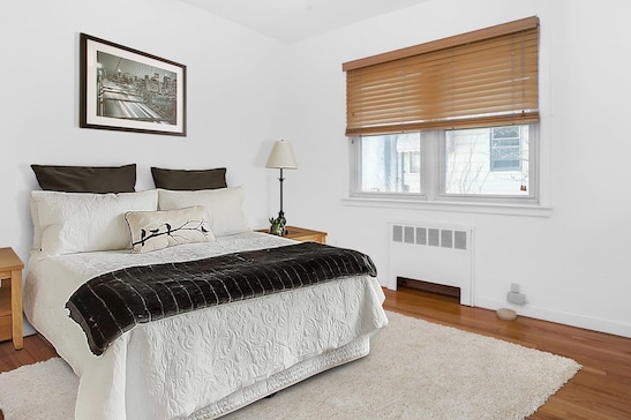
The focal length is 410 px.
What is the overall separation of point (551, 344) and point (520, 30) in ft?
7.18

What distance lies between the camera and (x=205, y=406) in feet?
5.53

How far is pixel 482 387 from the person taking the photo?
6.77ft

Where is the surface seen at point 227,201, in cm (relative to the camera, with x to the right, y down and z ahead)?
(-71, -7, 333)

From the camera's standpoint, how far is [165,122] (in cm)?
351

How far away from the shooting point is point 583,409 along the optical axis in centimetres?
189

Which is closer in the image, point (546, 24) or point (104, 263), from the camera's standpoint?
point (104, 263)

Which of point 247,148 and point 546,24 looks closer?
point 546,24

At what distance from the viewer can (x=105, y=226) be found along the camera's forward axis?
2589 mm

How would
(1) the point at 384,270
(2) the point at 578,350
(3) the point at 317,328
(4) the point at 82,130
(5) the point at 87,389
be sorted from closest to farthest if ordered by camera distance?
(5) the point at 87,389, (3) the point at 317,328, (2) the point at 578,350, (4) the point at 82,130, (1) the point at 384,270

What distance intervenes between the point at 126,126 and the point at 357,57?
7.31ft

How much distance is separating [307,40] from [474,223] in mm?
2595

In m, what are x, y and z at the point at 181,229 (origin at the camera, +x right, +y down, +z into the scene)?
(-0.89, 0.12, 2.73)

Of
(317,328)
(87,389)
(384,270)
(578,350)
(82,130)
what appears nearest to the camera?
(87,389)

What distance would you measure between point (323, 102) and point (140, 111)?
6.03 feet

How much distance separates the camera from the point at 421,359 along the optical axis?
2.36 meters

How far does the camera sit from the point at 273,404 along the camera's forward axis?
1.90 meters

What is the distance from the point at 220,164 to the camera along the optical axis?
3.98 metres

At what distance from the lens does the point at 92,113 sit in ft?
9.98

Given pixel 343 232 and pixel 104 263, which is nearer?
pixel 104 263

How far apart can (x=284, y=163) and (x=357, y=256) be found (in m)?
1.84

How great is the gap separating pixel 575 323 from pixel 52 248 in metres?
3.44

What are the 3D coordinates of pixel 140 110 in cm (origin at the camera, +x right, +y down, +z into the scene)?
(-143, -81, 333)
